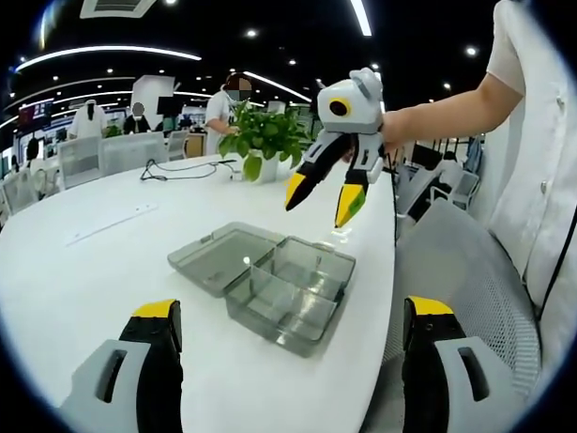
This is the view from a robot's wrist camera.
Q: What's the range from the camera to the spot at pixel x=140, y=304 (mm)? Leave out the unit.
A: 188
Q: What's the range from the camera to the spot at pixel x=146, y=108 (mm)? Leave out the unit.
A: 3451
Q: What's the range from the camera to the spot at pixel x=411, y=315 (mm)? Leave out the unit.
A: 77
Q: What's the range from the camera to the spot at pixel x=414, y=325 (mm)? Leave out the unit.
A: 68
